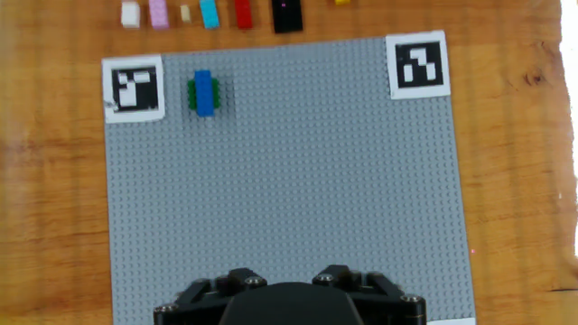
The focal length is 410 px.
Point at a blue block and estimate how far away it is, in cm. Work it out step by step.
Pixel: (203, 81)
Endpoints: (202, 70), (206, 116)
Size in the image = sqrt((206 - 202)^2 + (116 - 70)^2) = 46 px
Actual size ≈ 4.9 cm
Depth = focal length * actual size / size in the image = 410 * 4.9 / 46 = 43.7 cm
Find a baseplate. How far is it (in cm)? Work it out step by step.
Pixel: (293, 185)
Endpoints: (108, 192), (458, 176)
Size in the image = sqrt((458 - 108)^2 + (192 - 176)^2) = 350 px
Actual size ≈ 38.0 cm
Depth = focal length * actual size / size in the image = 410 * 38.0 / 350 = 44.5 cm
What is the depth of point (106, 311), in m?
0.438
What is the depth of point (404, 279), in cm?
43.4
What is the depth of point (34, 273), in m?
0.443
